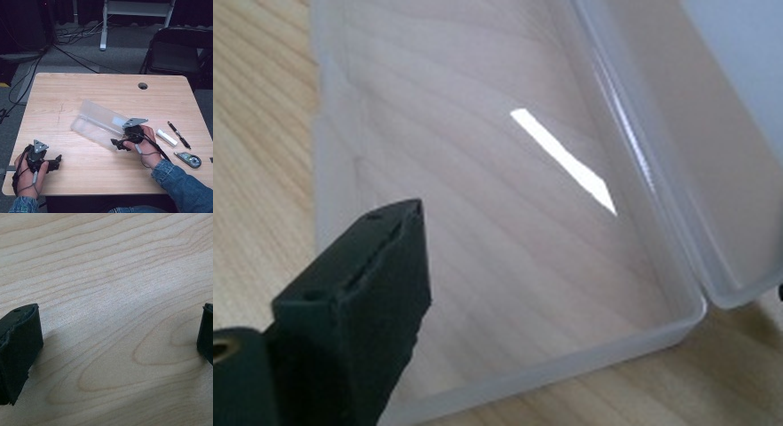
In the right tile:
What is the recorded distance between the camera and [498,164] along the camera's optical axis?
13.4 cm

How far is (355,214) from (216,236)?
1.42 inches

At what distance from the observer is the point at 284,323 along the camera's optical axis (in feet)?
0.217

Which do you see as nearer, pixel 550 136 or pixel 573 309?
pixel 573 309

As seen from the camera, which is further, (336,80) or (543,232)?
(336,80)

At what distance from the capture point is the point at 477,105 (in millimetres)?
145

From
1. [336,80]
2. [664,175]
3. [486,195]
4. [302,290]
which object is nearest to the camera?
[302,290]

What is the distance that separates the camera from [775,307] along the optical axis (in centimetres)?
10.4

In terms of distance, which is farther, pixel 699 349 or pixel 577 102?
pixel 577 102

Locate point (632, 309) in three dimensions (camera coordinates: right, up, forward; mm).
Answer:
(31, -22, 110)

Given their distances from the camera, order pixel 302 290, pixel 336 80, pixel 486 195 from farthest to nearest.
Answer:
pixel 336 80 > pixel 486 195 > pixel 302 290

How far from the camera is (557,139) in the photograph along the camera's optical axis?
0.442 feet

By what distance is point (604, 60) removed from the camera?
5.13 inches

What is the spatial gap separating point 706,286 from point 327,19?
148 millimetres

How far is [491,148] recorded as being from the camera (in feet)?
0.449

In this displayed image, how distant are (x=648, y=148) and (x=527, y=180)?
34mm

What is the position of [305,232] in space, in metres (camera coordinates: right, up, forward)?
(-0.049, -0.005, 0.134)

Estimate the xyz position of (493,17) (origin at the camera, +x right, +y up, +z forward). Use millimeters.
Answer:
(-1, 65, 161)

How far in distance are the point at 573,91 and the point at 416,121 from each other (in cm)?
4.6

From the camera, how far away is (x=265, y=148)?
150 millimetres

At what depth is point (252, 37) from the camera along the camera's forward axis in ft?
0.570

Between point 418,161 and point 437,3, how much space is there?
0.064 metres

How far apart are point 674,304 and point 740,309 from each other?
0.048ft
